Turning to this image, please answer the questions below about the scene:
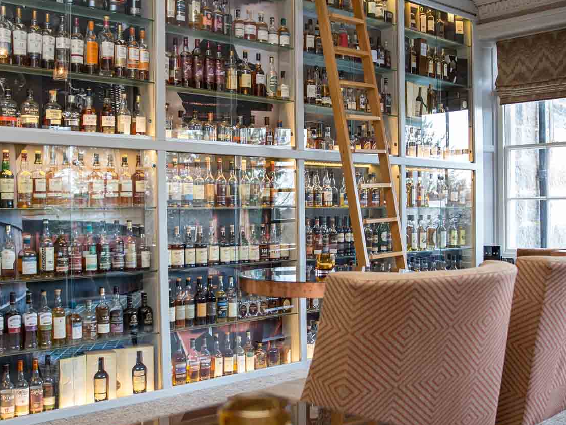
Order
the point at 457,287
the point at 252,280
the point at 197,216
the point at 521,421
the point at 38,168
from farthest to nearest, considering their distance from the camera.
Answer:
the point at 197,216, the point at 38,168, the point at 252,280, the point at 521,421, the point at 457,287

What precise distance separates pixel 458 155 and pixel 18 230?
4.17 metres

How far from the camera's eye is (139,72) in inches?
164

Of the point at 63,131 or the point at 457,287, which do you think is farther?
the point at 63,131

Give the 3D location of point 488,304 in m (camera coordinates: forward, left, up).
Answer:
(2.10, -0.65, -0.29)

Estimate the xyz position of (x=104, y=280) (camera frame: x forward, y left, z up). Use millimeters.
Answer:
(4004, 1085, -412)

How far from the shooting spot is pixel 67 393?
3829mm

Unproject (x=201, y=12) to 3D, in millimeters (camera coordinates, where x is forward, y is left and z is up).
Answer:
(4507, 556, 1355)

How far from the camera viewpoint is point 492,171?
673 centimetres

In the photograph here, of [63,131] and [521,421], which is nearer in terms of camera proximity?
[521,421]

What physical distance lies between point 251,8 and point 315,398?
3417 millimetres

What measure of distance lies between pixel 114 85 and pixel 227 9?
105cm

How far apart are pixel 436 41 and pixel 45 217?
4075mm

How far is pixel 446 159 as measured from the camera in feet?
20.4

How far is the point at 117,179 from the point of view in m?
4.06

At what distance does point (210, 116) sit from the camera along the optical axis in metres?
4.54

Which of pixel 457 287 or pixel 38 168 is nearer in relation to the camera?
pixel 457 287

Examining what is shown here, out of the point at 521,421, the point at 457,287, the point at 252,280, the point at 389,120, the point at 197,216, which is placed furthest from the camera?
the point at 389,120

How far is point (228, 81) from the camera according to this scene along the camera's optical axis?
464cm

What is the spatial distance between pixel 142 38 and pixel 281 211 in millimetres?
1569

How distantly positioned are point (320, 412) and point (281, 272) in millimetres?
2918

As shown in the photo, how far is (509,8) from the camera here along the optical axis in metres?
6.35

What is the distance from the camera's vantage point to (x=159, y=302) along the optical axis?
4.18m
